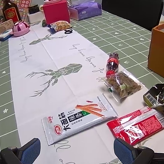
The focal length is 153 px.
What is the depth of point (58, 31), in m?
0.620
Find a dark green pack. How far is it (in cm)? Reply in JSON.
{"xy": [163, 96], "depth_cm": 27.2}
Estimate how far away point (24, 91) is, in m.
0.376
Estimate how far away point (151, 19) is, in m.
0.600
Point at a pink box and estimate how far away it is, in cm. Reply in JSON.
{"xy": [56, 12], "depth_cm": 63.1}
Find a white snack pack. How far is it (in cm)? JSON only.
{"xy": [78, 120], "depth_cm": 28.0}
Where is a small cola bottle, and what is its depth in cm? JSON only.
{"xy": [113, 63], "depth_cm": 35.6}
